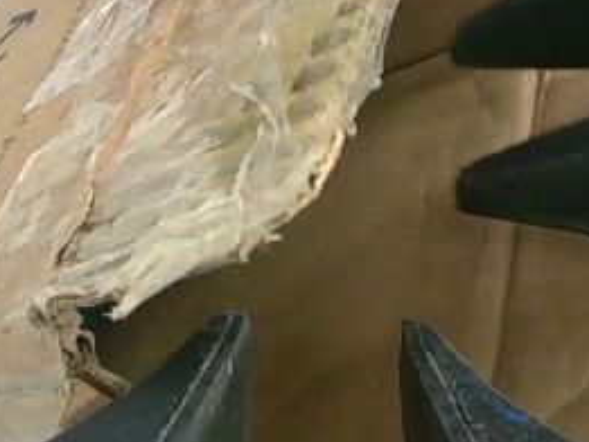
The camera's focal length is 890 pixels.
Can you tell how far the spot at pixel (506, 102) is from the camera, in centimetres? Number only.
24.1
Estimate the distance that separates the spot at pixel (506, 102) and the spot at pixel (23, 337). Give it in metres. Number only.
0.155
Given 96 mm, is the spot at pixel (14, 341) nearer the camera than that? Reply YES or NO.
NO
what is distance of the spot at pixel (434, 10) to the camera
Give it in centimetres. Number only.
25.8
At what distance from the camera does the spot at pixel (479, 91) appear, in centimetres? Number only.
25.0
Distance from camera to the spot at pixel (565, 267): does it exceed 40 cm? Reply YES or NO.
NO
